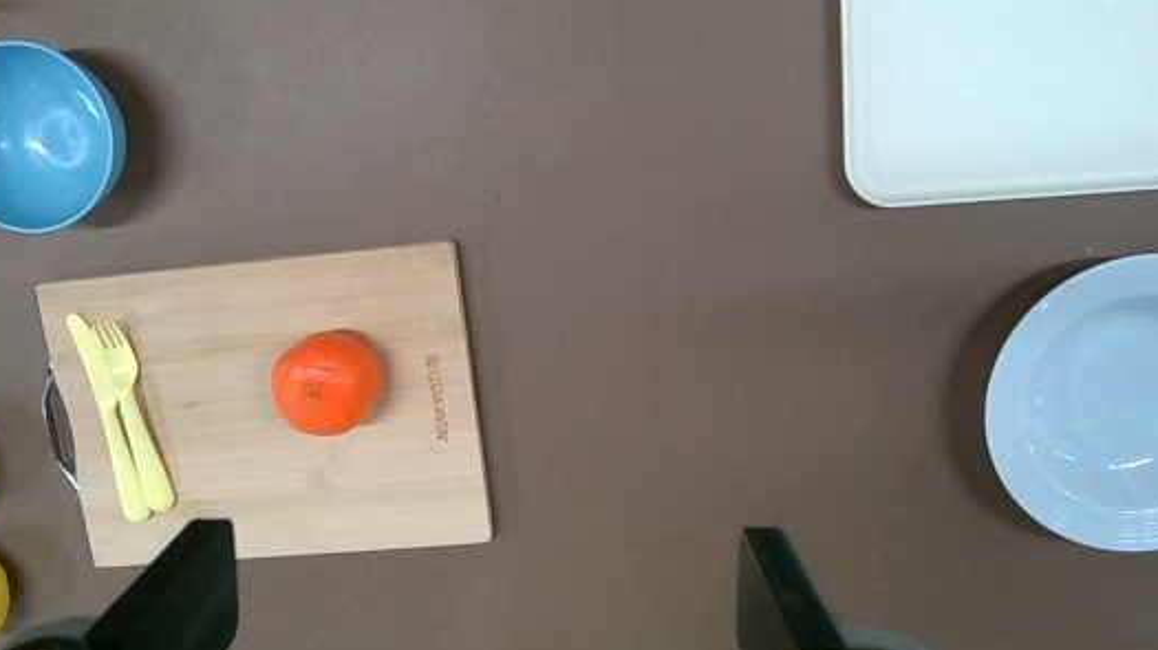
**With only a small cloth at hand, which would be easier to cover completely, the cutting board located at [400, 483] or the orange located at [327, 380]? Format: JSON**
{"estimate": "the orange"}

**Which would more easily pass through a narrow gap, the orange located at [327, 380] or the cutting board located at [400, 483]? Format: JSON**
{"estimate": "the orange"}

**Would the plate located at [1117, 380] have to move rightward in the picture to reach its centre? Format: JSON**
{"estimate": "no"}

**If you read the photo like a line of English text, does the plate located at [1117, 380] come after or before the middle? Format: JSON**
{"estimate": "after"}

